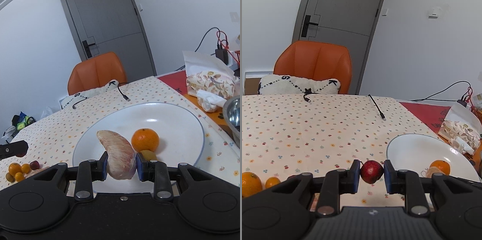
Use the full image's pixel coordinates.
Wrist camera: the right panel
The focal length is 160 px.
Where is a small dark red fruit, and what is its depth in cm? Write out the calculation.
Location: (371, 171)
Endpoints: (364, 163), (378, 180)
Size in the image = sqrt((378 - 364)^2 + (180 - 163)^2) = 22 px
Real size ≈ 1.9 cm
Distance = focal length * real size / size in the image = 160 * 1.9 / 22 = 13.8 cm
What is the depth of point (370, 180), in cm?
13.0
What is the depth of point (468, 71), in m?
0.793
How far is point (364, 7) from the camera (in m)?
1.395
